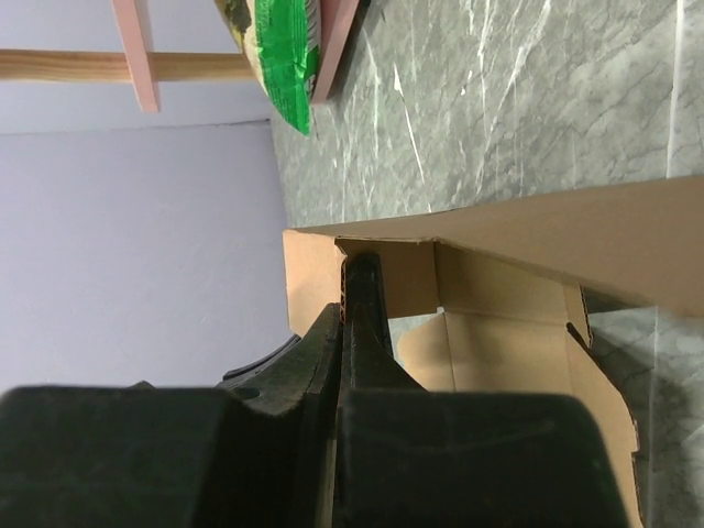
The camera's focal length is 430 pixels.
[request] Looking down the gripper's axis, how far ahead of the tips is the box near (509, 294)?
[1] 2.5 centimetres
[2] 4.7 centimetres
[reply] 2
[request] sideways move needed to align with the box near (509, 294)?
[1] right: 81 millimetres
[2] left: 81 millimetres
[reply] 1
